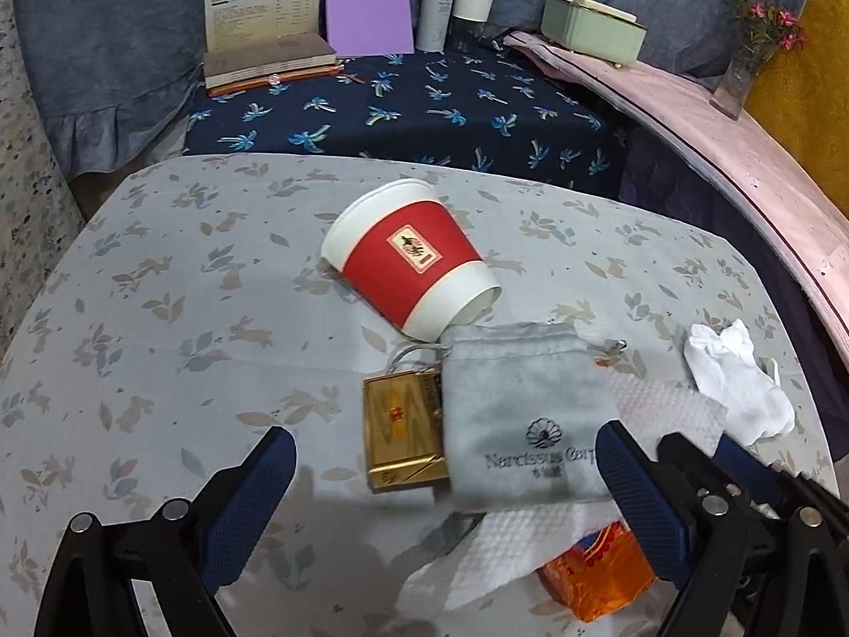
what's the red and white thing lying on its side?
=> It's a paper cup.
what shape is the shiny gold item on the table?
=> It's a rectangular block.
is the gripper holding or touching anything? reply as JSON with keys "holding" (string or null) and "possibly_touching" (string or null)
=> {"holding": null, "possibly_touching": "grey drawstring pouch"}
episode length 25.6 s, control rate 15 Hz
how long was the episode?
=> 25.6 s
